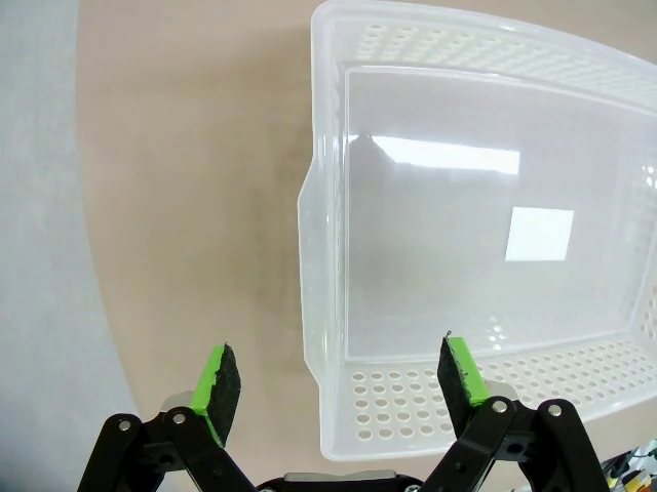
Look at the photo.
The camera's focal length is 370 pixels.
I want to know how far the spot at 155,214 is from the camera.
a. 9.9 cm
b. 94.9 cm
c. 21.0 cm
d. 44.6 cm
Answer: c
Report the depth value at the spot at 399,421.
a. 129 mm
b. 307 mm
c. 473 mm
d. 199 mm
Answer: d
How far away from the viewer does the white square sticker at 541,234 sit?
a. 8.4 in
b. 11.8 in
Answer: a
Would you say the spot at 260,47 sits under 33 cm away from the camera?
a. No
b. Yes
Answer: b
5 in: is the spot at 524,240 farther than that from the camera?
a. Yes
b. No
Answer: a
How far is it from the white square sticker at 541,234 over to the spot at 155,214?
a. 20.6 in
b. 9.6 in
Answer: b
